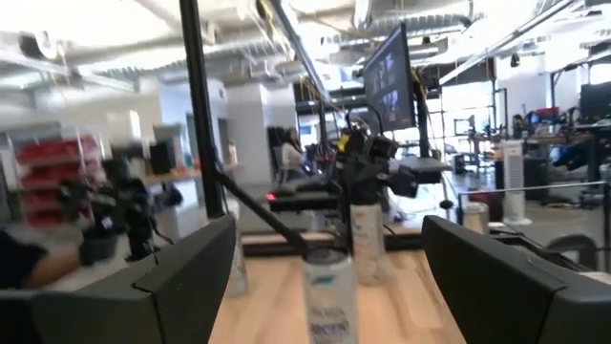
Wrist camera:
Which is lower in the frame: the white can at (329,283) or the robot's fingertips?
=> The white can at (329,283) is lower in the frame.
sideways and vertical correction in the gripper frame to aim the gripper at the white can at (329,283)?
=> Move 16 mm to the right and 163 mm down.
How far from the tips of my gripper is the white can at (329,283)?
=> It's 232 mm.
